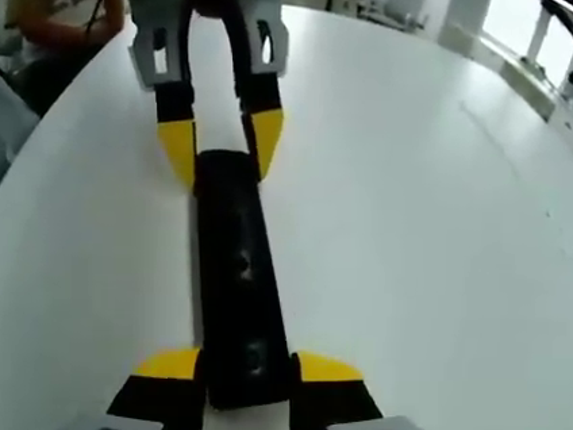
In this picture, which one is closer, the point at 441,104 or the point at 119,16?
the point at 441,104

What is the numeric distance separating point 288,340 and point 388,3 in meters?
3.355

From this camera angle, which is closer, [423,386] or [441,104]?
[423,386]

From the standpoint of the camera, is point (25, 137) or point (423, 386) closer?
point (423, 386)

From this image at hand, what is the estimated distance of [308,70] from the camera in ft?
1.079

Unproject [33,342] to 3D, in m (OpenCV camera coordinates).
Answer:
(-0.134, 0.072, 0.097)

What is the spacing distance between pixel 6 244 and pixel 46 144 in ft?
0.351

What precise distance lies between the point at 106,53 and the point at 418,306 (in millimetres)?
474

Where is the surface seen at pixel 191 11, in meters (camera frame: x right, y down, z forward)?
(-0.051, -0.119, 0.128)

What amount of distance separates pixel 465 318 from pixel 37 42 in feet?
3.673

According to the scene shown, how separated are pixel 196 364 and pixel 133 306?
0.209ft

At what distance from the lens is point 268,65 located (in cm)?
15.3

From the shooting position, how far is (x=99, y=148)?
0.191 m

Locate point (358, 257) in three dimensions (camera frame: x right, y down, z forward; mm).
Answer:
(46, 27, 175)

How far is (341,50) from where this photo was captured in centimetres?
41.2

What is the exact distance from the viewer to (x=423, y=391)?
0.419ft

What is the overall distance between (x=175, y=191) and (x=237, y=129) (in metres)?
0.083

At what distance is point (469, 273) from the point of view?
0.183m

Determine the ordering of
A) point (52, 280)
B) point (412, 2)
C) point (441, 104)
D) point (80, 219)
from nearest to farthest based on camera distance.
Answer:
point (52, 280) < point (80, 219) < point (441, 104) < point (412, 2)

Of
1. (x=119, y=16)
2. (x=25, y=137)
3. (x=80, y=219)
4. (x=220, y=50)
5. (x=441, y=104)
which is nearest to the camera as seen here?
(x=80, y=219)

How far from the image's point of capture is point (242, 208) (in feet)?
0.517

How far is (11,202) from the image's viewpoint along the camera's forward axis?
0.142m

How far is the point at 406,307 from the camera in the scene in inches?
6.25
